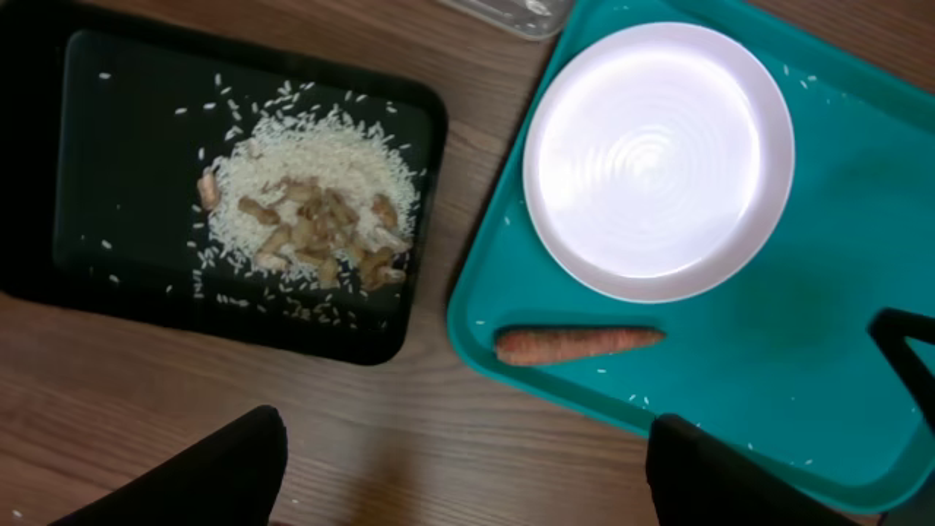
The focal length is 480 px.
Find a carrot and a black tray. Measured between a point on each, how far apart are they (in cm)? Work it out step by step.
Carrot: at (528, 345), depth: about 33.9 cm
Black tray: at (124, 197), depth: about 32.9 cm
Difference in the image plane: about 30.1 cm
Depth difference = 33.9 - 32.9 = 1.0 cm
Distance = sqrt(difference in the image plane^2 + depth difference^2) = sqrt(30.1^2 + 1.0^2) = 30.1 cm
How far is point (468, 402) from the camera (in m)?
0.37
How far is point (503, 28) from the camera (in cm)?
32.0
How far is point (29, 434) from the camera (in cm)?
36.0
